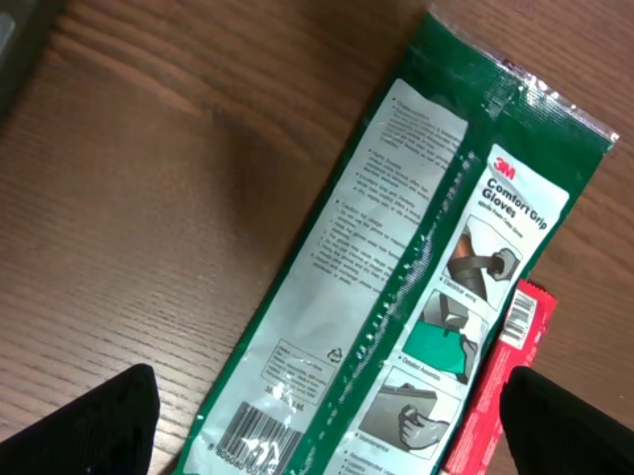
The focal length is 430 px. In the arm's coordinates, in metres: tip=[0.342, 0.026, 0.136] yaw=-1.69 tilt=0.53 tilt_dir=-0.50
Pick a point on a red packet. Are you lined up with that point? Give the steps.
Red packet: at (532, 302)
Going straight down, the gripper lands at: (270, 309)
Gap right in the image ~ 0.159 m
Gap up in the image ~ 0.001 m
Image right, in the arm's axes = (cos(yaw), sin(yaw)) = (cos(-1.69), sin(-1.69)) = (-0.119, -0.993)
Image up, in the arm's axes = (-sin(yaw), cos(yaw)) = (0.993, -0.119)
Move = gap right * image right + gap up * image up = 0.159 * (-0.119, -0.993) + 0.001 * (0.993, -0.119) = (-0.018, -0.158) m
Target = tip + move = (0.342, 0.026) + (-0.018, -0.158) = (0.324, -0.132) m
Distance to move = sqrt((-0.018)**2 + (-0.158)**2) = 0.159 m
Lined up (within 0.02 m)? 0.159 >= 0.02, so no
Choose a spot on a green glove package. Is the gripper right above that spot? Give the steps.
Green glove package: at (474, 152)
Going straight down, the gripper lands at: (270, 309)
Gap right in the image ~ 0.114 m
Gap up in the image ~ 0.088 m
Image right, in the arm's axes = (cos(yaw), sin(yaw)) = (cos(-1.69), sin(-1.69)) = (-0.119, -0.993)
Image up, in the arm's axes = (-sin(yaw), cos(yaw)) = (0.993, -0.119)
Move = gap right * image right + gap up * image up = 0.114 * (-0.119, -0.993) + 0.088 * (0.993, -0.119) = (0.074, -0.124) m
Target = tip + move = (0.342, 0.026) + (0.074, -0.124) = (0.416, -0.098) m
Distance to move = sqrt(0.074**2 + (-0.124)**2) = 0.144 m
Lined up (within 0.02 m)? 0.144 >= 0.02, so no
